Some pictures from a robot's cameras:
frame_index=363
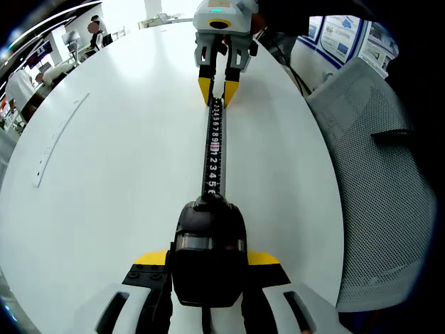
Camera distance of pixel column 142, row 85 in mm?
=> 272 mm
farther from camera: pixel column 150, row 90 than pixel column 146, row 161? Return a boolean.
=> true
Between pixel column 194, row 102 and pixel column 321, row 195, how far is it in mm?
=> 255 mm
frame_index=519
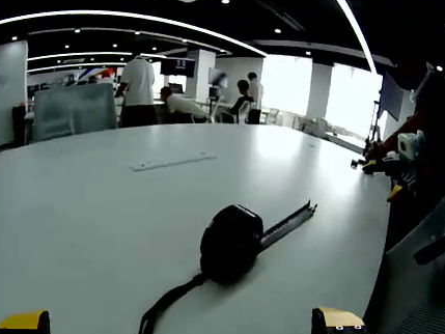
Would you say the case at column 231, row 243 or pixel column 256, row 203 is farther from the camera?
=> pixel column 256, row 203
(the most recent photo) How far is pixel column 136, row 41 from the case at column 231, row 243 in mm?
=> 7256 mm
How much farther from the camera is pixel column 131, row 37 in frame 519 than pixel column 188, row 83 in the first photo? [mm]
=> 5039 mm
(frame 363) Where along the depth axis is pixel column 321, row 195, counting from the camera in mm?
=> 184 mm
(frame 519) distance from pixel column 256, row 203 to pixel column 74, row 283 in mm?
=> 380 mm
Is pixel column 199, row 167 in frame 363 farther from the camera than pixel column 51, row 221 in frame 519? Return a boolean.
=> false
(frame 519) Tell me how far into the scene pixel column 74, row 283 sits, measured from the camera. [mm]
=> 193 mm
